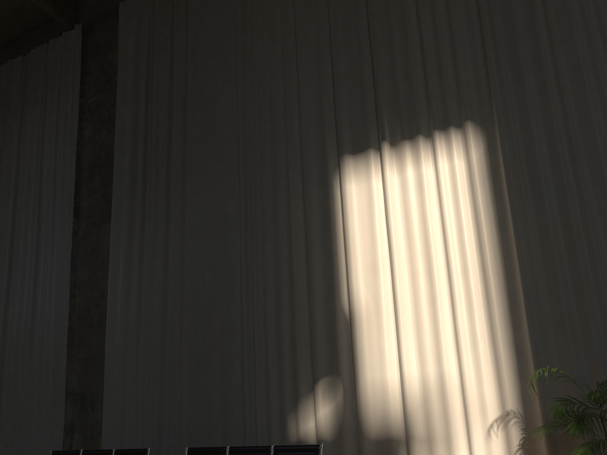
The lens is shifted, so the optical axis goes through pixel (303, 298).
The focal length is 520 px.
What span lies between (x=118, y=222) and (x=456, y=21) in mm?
5803

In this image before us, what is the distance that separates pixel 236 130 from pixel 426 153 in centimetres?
299

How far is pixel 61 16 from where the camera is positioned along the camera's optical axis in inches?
394

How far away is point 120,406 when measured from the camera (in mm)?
7831

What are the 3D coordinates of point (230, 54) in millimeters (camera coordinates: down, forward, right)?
(-3798, 8115, -1131)

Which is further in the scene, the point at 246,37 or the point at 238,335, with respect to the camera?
the point at 246,37

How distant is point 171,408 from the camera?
24.4 ft

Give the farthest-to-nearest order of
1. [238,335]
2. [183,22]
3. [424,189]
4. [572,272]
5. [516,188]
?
1. [183,22]
2. [238,335]
3. [424,189]
4. [516,188]
5. [572,272]

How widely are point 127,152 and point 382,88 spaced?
14.6 feet

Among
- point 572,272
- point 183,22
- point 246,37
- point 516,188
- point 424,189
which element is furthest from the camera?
point 183,22

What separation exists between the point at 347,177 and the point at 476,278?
83.6 inches

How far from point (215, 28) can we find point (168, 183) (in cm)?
263

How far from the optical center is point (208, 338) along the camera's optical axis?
7330 millimetres

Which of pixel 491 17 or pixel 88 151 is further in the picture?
pixel 88 151

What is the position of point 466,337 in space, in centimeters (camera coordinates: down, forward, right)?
(44, 576, 181)

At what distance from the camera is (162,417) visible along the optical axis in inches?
295

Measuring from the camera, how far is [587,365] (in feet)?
17.1

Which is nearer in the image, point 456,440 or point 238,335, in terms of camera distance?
point 456,440

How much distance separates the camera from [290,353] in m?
6.73

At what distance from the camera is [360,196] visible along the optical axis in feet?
21.9

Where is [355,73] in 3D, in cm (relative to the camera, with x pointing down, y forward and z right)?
(-304, 705, 70)

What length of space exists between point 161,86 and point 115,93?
1248 millimetres

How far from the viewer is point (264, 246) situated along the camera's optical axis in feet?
23.5
